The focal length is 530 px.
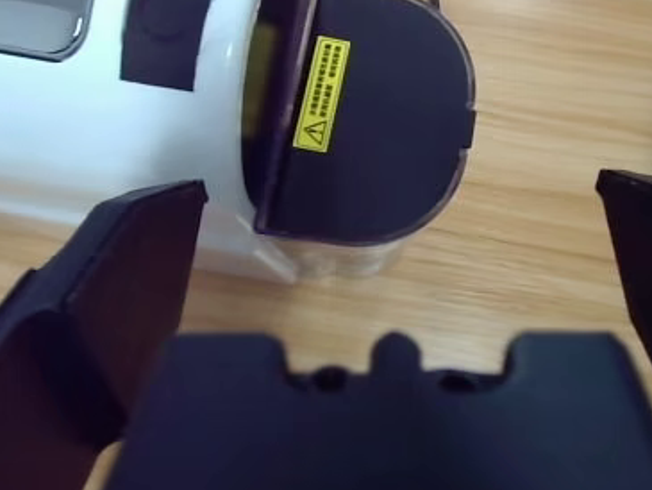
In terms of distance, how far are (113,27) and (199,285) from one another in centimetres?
23.0

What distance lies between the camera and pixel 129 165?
6.33 inches

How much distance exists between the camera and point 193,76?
0.463ft

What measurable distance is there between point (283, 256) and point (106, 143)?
110mm

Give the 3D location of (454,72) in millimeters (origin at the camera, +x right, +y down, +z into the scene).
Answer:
(48, -65, 191)

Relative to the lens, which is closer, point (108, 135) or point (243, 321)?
point (108, 135)

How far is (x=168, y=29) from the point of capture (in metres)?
0.140

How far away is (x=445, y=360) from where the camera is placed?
341 mm

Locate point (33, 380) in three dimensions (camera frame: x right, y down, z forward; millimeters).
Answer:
(-39, 18, 77)

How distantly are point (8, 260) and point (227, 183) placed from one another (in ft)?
0.866

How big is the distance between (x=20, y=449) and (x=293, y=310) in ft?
0.908

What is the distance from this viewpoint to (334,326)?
13.70 inches

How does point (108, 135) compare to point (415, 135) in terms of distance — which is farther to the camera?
point (415, 135)

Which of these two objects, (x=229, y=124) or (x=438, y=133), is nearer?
(x=229, y=124)

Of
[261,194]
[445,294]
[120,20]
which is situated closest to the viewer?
[120,20]

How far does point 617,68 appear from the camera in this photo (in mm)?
370

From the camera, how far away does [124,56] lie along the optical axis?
0.142 metres

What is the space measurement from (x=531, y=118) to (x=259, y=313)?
23.4cm

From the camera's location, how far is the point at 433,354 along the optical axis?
0.342m

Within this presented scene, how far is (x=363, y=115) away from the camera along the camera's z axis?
7.51 inches

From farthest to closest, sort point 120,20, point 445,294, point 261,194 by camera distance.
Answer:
point 445,294, point 261,194, point 120,20

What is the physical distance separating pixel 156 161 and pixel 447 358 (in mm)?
243

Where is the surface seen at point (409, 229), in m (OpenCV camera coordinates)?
(0.030, -0.005, 0.186)
